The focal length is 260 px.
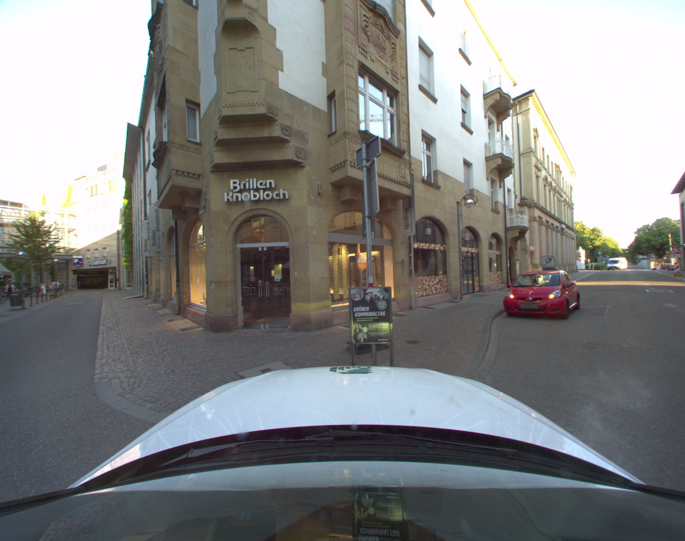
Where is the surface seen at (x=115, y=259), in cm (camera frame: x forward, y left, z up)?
(3520, 3189, 130)

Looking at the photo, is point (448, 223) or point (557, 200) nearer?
point (448, 223)

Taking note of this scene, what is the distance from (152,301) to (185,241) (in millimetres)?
9180

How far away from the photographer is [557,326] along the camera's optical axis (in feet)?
21.3

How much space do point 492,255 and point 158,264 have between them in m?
21.8

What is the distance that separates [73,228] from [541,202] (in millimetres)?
63804

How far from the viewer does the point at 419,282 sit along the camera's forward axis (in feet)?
34.7

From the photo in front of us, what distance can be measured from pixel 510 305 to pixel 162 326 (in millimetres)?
10857

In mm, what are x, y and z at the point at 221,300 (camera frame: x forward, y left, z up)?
(6673, 3284, -817)

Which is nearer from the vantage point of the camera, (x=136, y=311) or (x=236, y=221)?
(x=236, y=221)

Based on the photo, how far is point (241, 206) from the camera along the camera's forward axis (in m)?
6.68

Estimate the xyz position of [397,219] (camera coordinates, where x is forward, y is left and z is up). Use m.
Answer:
(9.27, -1.80, 1.76)

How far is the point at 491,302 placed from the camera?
35.8 feet

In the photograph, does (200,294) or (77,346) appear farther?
(200,294)

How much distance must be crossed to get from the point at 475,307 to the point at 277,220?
774 centimetres

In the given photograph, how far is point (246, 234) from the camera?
1022 centimetres

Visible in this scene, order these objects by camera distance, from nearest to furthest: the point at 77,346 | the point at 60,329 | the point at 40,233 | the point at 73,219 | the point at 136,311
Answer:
1. the point at 77,346
2. the point at 60,329
3. the point at 136,311
4. the point at 40,233
5. the point at 73,219

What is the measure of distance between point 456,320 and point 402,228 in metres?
3.80

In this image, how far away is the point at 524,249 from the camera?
23619 millimetres

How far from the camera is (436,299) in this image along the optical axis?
11.0 meters

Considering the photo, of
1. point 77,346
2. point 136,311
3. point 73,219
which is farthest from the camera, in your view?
point 73,219

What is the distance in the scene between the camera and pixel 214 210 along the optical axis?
22.0 ft

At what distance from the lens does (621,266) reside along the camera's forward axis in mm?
49817
